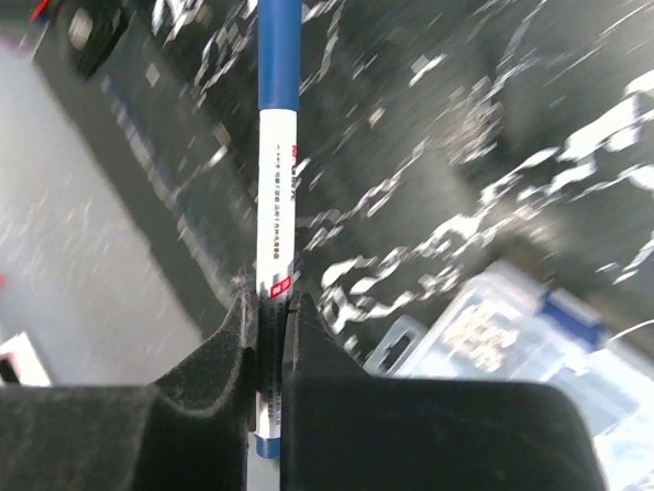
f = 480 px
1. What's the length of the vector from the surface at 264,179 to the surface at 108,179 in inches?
Roughly 11.9 inches
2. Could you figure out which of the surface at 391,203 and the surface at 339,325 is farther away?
The surface at 339,325
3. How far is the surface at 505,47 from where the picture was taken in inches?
Roughly 8.5 inches
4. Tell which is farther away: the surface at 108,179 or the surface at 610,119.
The surface at 108,179
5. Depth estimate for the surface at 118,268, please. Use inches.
Roughly 16.2 inches
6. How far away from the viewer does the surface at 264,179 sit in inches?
Roughly 5.1 inches
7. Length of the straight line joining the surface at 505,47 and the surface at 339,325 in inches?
Roughly 7.2 inches
